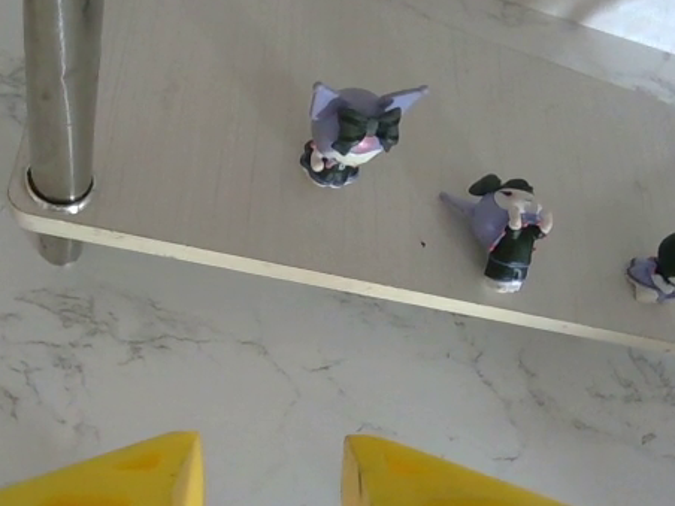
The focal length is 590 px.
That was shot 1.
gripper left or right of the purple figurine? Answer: left
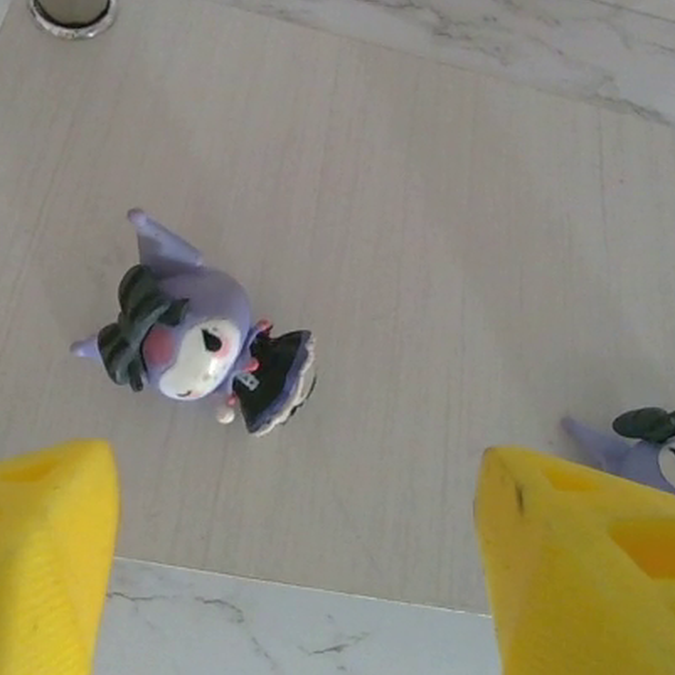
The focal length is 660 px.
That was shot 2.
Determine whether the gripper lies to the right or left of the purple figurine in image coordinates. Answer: right
